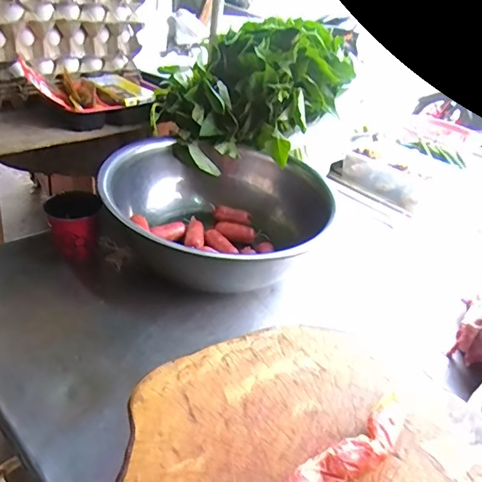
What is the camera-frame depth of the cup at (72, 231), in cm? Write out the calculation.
Edge pixels: (73, 190), (73, 261)
Physical size parallel to the image plane ≈ 10.8 cm
Size in pixels = 261 - 190 = 71 px
Focal length ≈ 460 px
Depth = focal length × physical size / size in pixels = 460 × 10.8 / 71 = 70.0 cm
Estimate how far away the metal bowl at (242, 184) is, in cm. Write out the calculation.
Edge pixels: (96, 188), (333, 222)
Physical size parallel to the image plane ≈ 39.4 cm
Size in pixels = √((333 - 96)² + (222 - 188)²) = 239 px
Depth = focal length × physical size / size in pixels = 460 × 39.4 / 239 = 75.8 cm
